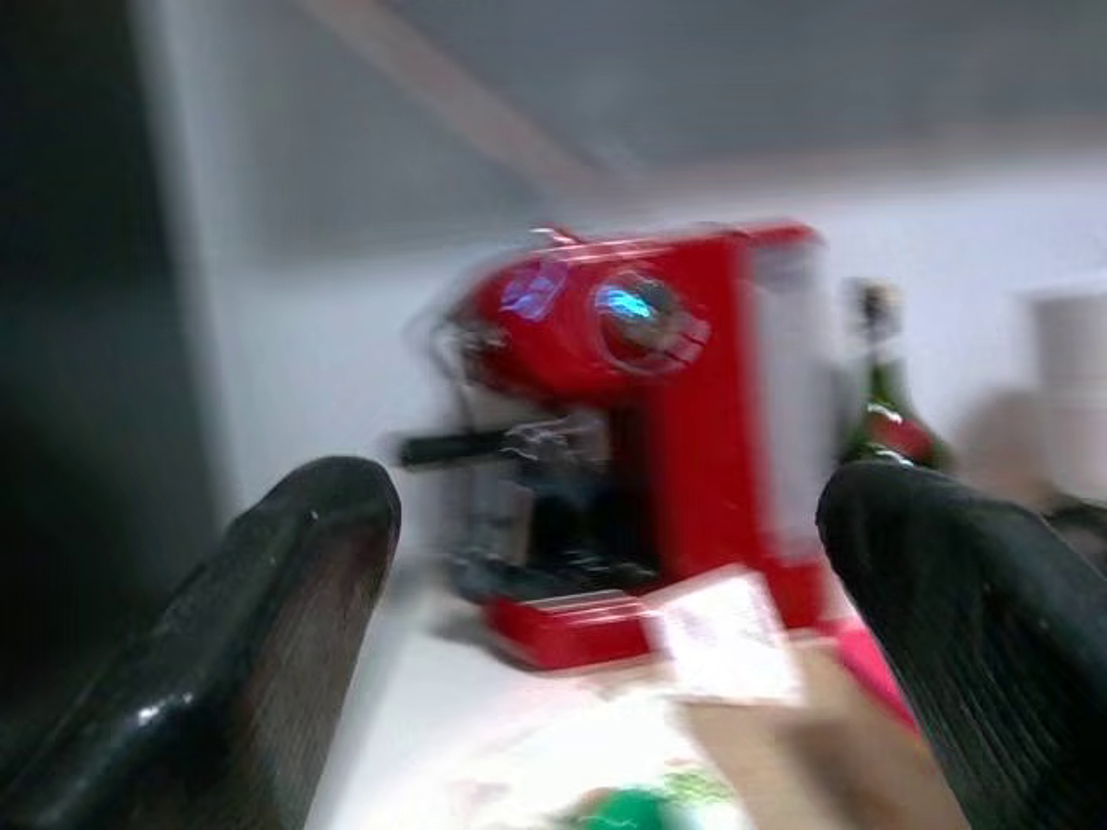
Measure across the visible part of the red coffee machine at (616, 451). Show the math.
Actual size: about 26.6 cm
Edges: (610, 239), (623, 657)
Size in the image = sqrt((623 - 610)^2 + (657 - 239)^2) = 418 px
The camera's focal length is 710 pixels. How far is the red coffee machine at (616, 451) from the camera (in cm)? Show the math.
Depth = focal length * actual size / size in the image = 710 * 26.6 / 418 = 45.2 cm
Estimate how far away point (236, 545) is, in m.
0.069
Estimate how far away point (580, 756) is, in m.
0.341
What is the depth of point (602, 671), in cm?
43.5
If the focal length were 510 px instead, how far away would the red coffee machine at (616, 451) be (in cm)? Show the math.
Depth = focal length * actual size / size in the image = 510 * 26.6 / 418 = 32.5 cm
